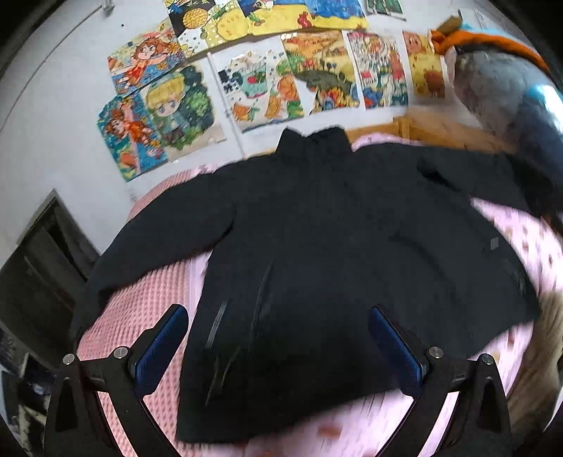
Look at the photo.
lens-to-bed near (x=148, y=302) distance	11.9 inches.
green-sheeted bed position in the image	Green-sheeted bed not visible.
